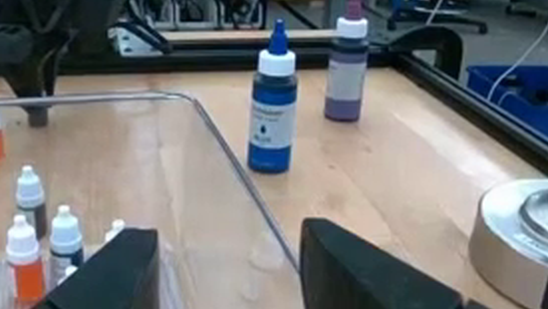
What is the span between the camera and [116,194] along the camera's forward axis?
1.228 feet

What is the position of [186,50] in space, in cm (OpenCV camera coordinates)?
(-10.6, -12.3, 75.8)

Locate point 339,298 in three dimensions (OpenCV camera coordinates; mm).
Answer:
(8, 19, 90)

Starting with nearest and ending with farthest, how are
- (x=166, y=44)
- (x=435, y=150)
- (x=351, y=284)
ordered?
(x=351, y=284) < (x=435, y=150) < (x=166, y=44)

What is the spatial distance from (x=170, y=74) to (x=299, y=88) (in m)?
0.147

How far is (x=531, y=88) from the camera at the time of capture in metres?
2.859

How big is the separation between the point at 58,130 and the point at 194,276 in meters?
0.112

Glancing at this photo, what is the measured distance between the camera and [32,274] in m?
0.316

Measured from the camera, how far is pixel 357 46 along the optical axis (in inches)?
23.58

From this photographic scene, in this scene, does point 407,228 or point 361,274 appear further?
point 407,228

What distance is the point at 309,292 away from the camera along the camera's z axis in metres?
0.102

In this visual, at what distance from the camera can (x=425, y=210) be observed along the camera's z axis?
484 mm

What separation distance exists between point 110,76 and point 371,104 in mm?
284

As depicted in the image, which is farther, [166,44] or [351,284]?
[166,44]

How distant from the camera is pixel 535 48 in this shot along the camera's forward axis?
138.96 inches

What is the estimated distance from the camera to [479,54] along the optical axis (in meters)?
3.522

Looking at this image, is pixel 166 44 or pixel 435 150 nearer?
pixel 435 150

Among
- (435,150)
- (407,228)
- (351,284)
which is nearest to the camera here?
(351,284)

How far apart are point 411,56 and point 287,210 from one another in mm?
373

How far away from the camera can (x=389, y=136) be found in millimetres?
603

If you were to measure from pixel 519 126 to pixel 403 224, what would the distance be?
20.0cm

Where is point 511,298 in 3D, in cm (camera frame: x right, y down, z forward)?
(13.1, 8.0, 39.0)

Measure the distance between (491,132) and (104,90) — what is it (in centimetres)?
37.8
